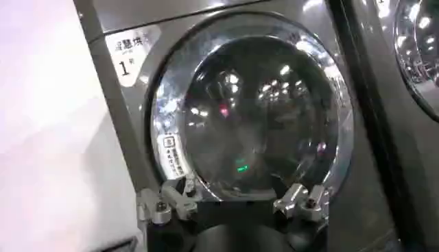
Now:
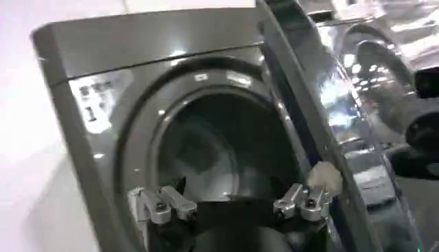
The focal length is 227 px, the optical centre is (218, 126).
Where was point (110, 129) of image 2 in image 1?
[140, 83]
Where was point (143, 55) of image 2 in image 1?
[171, 9]
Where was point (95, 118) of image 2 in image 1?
[127, 73]
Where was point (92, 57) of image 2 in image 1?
[123, 12]
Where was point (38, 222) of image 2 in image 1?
[93, 157]
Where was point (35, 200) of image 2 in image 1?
[90, 140]
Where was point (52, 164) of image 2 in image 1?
[101, 111]
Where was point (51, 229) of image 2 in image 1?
[103, 164]
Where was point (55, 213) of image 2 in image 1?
[105, 152]
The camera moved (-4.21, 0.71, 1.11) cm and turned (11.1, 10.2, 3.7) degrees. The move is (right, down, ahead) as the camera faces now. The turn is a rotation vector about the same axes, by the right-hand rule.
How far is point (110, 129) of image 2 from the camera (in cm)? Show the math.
In image 1: (140, 83)
Lens distortion: small
Without the rotation = (140, 83) rotated by (-11.1, -10.2, -3.7) degrees = (92, 133)
Shift in x = 92 - 110 = -18 px
Pixels from centre = 92 - 218 = -126 px
Depth = (focal length × move right - pixels from centre × move ahead) / shift = (227 × (-4.21) - (-126) × 1.11) / (-18) = (-955.67 - (-139.86)) / (-18) = -815.81 / (-18) = 45.3 cm
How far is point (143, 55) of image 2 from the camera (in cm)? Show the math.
In image 1: (171, 9)
Lens distortion: small
Without the rotation = (171, 9) rotated by (-11.1, -10.2, -3.7) degrees = (126, 60)
Shift in x = 126 - 143 = -17 px
Pixels from centre = 126 - 218 = -92 px
Depth = (focal length × move right - pixels from centre × move ahead) / shift = (227 × (-4.21) - (-92) × 1.11) / (-17) = (-955.67 - (-102.12)) / (-17) = -853.55 / (-17) = 50.2 cm
